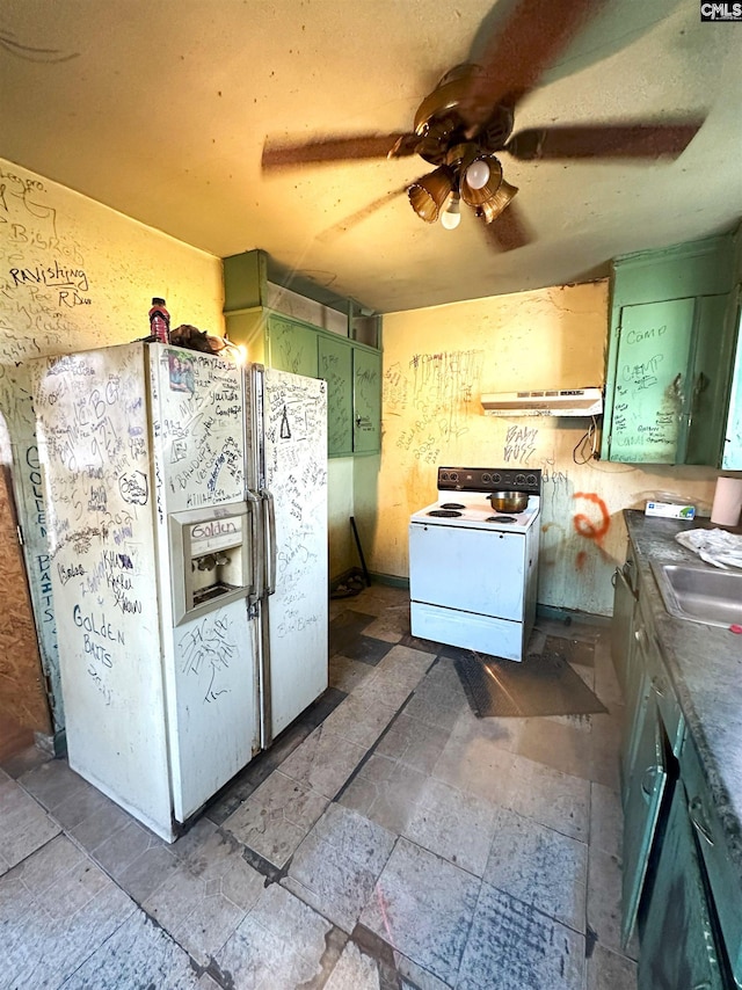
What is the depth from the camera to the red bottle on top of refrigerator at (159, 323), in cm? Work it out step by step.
Opposite edges: (159, 297), (159, 342)
True span parallel to the image plane ≈ 17.0 cm
Apparent span = 342 - 297 = 45 px
Focal length ≈ 400 px
Depth = focal length * true span / apparent span = 400 * 17.0 / 45 = 151.1 cm
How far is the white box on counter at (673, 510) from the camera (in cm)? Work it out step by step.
Opposite edges: (644, 508), (695, 513)
True span parallel to the image plane ≈ 32.8 cm
Apparent span = sqrt((695 - 644)^2 + (513 - 508)^2) = 51 px
Depth = focal length * true span / apparent span = 400 * 32.8 / 51 = 257.3 cm
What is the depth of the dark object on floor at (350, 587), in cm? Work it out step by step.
Opposite edges: (330, 598), (364, 577)
True span parallel to the image plane ≈ 37.2 cm
Apparent span = sqrt((364 - 330)^2 + (598 - 577)^2) = 40 px
Depth = focal length * true span / apparent span = 400 * 37.2 / 40 = 372.0 cm
